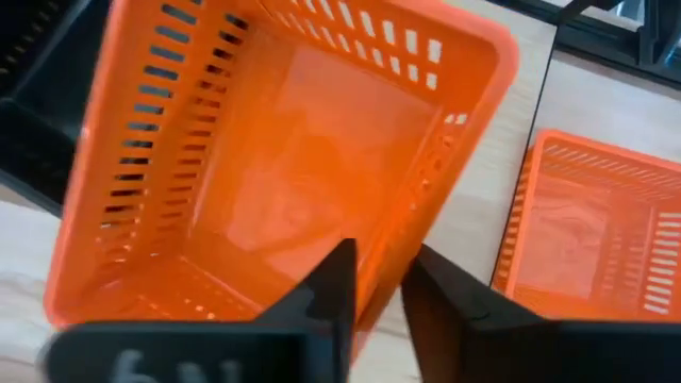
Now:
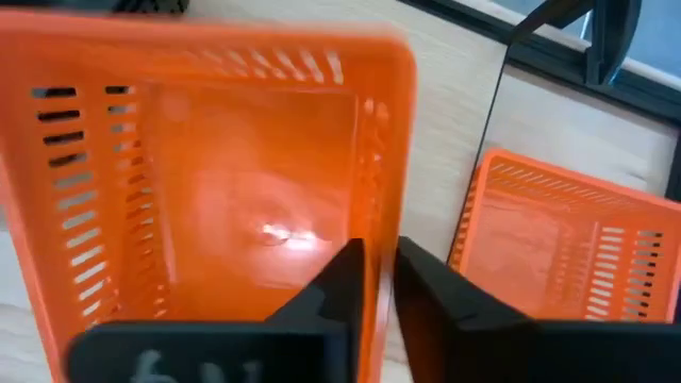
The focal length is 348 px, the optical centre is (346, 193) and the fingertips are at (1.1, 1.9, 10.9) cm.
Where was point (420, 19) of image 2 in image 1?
[469, 2]
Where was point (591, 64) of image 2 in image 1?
[644, 43]
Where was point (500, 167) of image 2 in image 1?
[553, 149]
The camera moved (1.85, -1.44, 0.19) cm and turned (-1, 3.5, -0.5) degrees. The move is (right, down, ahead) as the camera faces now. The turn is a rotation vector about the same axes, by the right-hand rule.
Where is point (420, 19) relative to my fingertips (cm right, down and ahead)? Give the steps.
Same point in image 1: (469, 2)
Lens distortion: small
With the camera's turn undone = (469, 2) rotated by (1, -3.5, 0.5) degrees = (448, -1)
Shift in x = 448 - 420 = 28 px
Pixels from centre = 448 - 346 = 102 px
Depth = (focal length * move right - pixels from centre * move ahead) / shift = (348 * 1.85 - 102 * 0.19) / 28 = (643.8 - 19.38) / 28 = 624.42 / 28 = 22.3 cm
Right of the camera ≈ 4.8 cm
Down from the camera ≈ -11.3 cm
From the fingertips = (right, down, depth) - fingertips = (4.8, -11.3, 22.3) - (1.1, 1.9, 10.9) = (3.7, -13.2, 11.4) cm
Is that point where the fingertips would close? no
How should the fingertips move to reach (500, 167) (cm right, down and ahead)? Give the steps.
Same point in image 1: (553, 149)
Lens distortion: small
With the camera's turn undone = (553, 149) rotated by (1, -3.5, 0.5) degrees = (526, 146)
Shift in x = 526 - 500 = 26 px
Pixels from centre = 526 - 346 = 180 px
Depth = (focal length * move right - pixels from centre * move ahead) / shift = (348 * 1.85 - 180 * 0.19) / 26 = (643.8 - 34.2) / 26 = 609.6 / 26 = 23.4 cm
Right of the camera = (x - centre x) * depth / focal length = (500 - 346) * 23.4 / 348 = 10.4 cm
Down from the camera = (y - centre y) * depth / focal length = (167 - 193) * 23.4 / 348 = -1.7 cm
From the fingertips = (right, down, depth) - fingertips = (10.4, -1.7, 23.4) - (1.1, 1.9, 10.9) = (9.3, -3.6, 12.5) cm
Is that point where the fingertips would close? no
